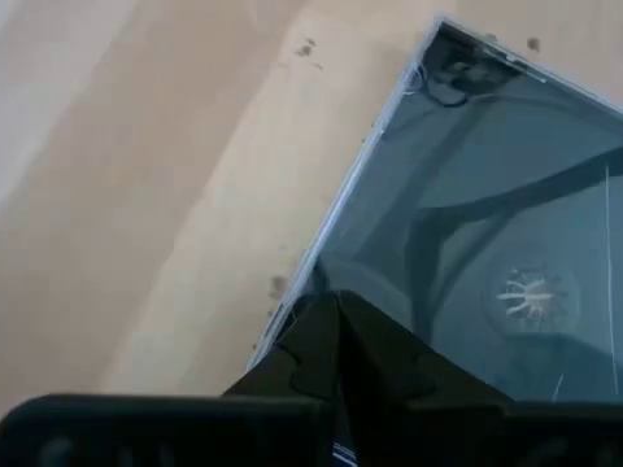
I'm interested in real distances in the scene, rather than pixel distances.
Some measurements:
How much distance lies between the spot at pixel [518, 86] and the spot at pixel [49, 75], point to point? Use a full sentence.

The estimated distance from the spot at pixel [49, 75] to the spot at pixel [518, 86] is 137 millimeters.

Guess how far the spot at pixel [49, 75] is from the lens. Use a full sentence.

Seen from the camera, the spot at pixel [49, 75] lies at a depth of 111 millimeters.

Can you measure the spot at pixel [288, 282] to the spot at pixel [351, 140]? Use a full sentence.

As the crow flies, the spot at pixel [288, 282] to the spot at pixel [351, 140] is 43 millimeters.

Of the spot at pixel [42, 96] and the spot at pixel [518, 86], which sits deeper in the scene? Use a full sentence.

Comparing the spot at pixel [518, 86] and the spot at pixel [42, 96], the more distant object is the spot at pixel [518, 86].

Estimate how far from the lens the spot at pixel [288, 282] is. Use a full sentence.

From the viewpoint of this photo, the spot at pixel [288, 282] is 109 millimeters away.

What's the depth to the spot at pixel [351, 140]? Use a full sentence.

The z-distance from the camera to the spot at pixel [351, 140] is 119 millimeters.

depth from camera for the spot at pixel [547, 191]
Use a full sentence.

Relative to the camera, the spot at pixel [547, 191] sits at a depth of 127 millimeters.

